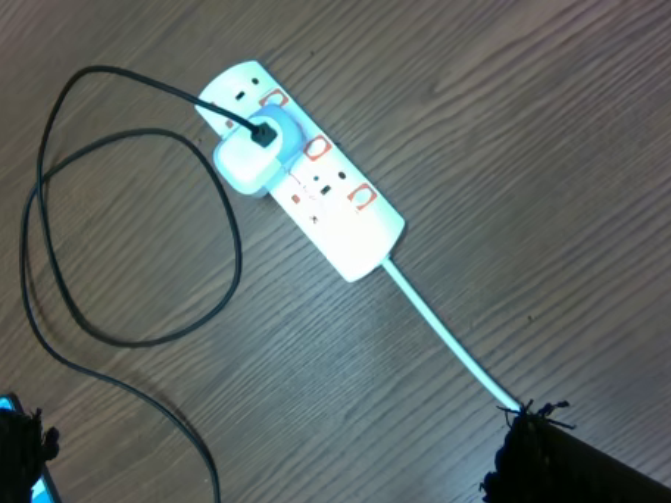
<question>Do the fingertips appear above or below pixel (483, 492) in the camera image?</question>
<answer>Above.</answer>
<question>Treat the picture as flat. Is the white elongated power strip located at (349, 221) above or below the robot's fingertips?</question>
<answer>Above.</answer>
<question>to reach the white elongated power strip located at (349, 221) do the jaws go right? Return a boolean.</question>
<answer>True</answer>
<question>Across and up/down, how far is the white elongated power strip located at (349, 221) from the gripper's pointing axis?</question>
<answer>56 millimeters right and 55 millimeters down.</answer>
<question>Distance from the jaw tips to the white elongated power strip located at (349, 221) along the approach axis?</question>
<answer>Around 283 millimeters.</answer>
